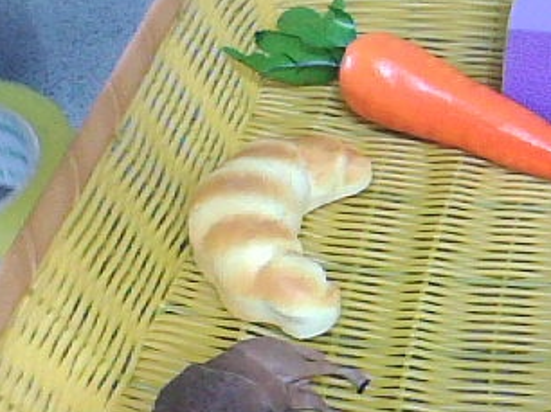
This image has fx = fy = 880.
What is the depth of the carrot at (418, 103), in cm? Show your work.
Physical size ≈ 3.9 cm
Edge pixels: (405, 134), (438, 58)
Size in pixels = sqrt((438 - 405)^2 + (134 - 58)^2) = 83 px
Distance = focal length * physical size / size in pixels = 880 * 3.9 / 83 = 41.3 cm
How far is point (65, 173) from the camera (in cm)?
33.8
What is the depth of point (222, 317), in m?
0.379
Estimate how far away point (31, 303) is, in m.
0.310
